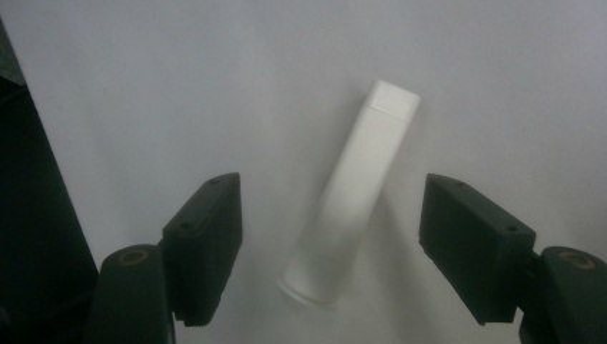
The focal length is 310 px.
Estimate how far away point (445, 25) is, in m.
0.142
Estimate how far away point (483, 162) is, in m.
0.140
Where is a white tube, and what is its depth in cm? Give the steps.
Pixel: (312, 280)
Edges: (303, 299), (403, 90)
Span in the image = √((403 - 303)² + (299 - 90)²) = 232 px
Actual span ≈ 9.1 cm
Depth = focal length · actual span / span in the image = 310 · 9.1 / 232 = 12.2 cm
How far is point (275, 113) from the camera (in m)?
0.147
